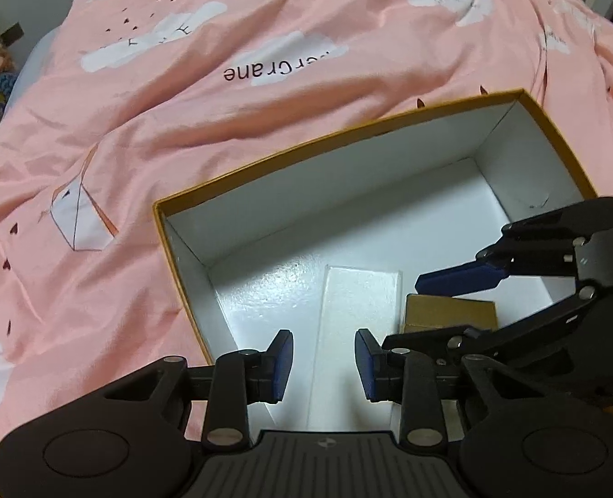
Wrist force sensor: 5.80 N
Distance from camera to the pink bed cover near (233, 111) minus distance to the point at (537, 179): what is it (centimetres)? Roughly 5.1 cm.
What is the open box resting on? The open box is resting on a wrinkled pink fabric with white shapes printed on it.
Verify: the point at (192, 196) has smaller depth from the camera than the open cardboard box near (548, 133). Yes.
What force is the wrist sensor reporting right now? 5.80 N
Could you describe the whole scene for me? An open box with a white inside and tan edges sits on crumpled pink fabric printed with white shapes and dark lettering. Inside it are a flat white rectangular object and a small brownish block. Black gripper parts come in from the bottom, and another black mechanical arm with a dark blue tip reaches in from the right.
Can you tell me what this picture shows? A black robotic gripper reaches over an open box with a white interior that holds a white rectangular item and a smaller brownish one.
